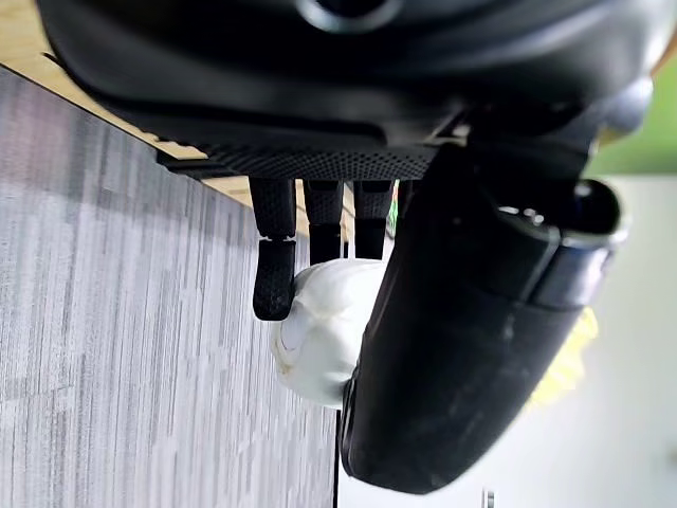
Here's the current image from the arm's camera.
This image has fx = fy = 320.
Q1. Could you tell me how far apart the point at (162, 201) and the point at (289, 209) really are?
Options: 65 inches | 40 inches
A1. 40 inches

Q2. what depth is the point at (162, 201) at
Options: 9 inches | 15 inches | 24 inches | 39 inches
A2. 39 inches

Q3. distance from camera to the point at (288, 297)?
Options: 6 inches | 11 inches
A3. 6 inches

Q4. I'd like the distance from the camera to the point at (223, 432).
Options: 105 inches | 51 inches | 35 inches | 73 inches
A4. 51 inches

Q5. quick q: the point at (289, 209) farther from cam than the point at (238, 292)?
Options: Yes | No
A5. No

